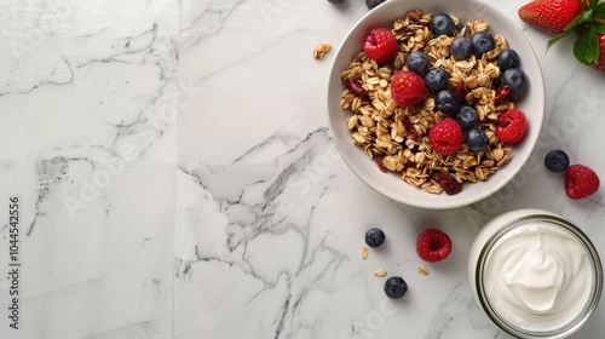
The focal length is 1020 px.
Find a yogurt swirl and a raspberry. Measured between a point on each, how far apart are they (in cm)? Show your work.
Yogurt swirl: pixel (539, 276), depth ≈ 60.5 cm
Raspberry: pixel (580, 182), depth ≈ 65.6 cm
Difference across the image ≈ 6.7 cm
Depth difference = 65.6 - 60.5 = 5.1 cm
Total distance = √(difference across the image² + depth difference²) = √(6.7² + 5.1²) = 8.4 cm
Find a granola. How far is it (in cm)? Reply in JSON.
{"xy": [415, 121], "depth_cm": 64.0}
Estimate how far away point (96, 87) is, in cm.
69.3
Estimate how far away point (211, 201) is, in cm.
68.6
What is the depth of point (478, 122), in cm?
63.8
